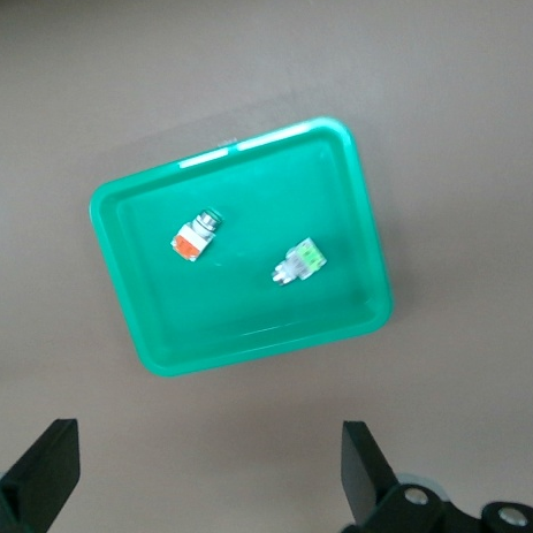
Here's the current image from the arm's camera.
the green tray near <284, 187> est. width:
0.330 metres
